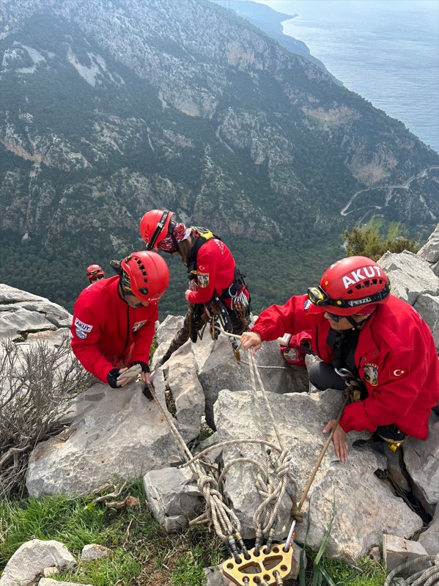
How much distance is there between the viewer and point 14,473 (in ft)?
11.5

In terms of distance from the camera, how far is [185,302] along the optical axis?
154 feet

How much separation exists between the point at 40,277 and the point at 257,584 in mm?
66084

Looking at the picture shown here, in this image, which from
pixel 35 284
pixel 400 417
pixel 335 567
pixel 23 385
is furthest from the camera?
pixel 35 284

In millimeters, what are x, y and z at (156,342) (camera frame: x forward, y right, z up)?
(7539, -1230, -967)

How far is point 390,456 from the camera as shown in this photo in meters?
3.45

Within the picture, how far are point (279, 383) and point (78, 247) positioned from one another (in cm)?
7145

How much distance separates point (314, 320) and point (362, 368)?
648 mm

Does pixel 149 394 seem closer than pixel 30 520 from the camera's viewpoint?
No

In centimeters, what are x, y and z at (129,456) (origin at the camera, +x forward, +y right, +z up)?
(344, -80, -147)

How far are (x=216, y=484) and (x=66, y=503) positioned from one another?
1.30 meters

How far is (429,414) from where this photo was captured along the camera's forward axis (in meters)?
3.23

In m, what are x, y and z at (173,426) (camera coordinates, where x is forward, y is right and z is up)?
(3.36, -0.40, -1.17)

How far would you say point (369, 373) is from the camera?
3148mm

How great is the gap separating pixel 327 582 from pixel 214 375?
228cm

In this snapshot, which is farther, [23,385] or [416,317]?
[23,385]

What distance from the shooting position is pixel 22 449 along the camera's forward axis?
11.7 ft

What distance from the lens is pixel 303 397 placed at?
11.9 ft

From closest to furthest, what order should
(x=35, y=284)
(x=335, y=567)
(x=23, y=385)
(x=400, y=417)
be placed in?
(x=335, y=567), (x=400, y=417), (x=23, y=385), (x=35, y=284)

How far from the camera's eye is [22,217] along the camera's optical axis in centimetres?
7606

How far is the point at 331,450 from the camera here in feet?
10.6

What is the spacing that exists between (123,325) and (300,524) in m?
2.42

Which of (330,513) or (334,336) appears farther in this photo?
(334,336)
